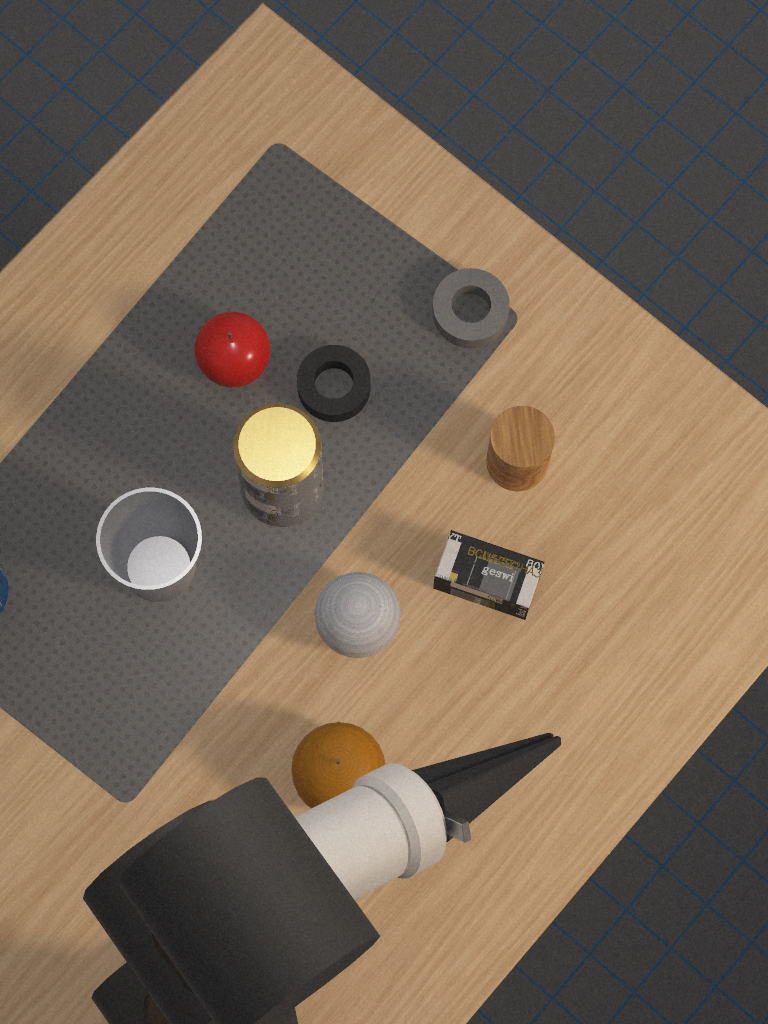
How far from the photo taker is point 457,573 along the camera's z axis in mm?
1846

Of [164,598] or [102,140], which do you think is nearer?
[164,598]

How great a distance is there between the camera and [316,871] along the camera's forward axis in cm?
128.3

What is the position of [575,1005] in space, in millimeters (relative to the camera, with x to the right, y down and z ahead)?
(193, 496, 2404)

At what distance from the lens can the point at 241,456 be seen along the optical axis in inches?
70.39

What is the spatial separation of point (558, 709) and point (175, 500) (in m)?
0.34

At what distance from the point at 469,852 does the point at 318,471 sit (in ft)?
1.03

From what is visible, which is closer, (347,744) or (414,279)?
(347,744)

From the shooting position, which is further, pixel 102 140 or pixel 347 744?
pixel 102 140

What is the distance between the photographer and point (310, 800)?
1.80 meters

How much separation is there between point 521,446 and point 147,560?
1.013ft

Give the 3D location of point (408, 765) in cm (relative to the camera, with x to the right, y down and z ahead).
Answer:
(1.9, 19.6, 185.1)

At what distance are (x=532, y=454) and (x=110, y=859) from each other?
1.473 ft

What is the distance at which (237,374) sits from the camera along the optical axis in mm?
1888

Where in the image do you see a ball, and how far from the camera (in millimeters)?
(357,614), 1814 millimeters

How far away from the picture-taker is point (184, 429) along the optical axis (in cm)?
192.1

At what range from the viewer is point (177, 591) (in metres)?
1.85

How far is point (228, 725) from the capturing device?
185.8 cm
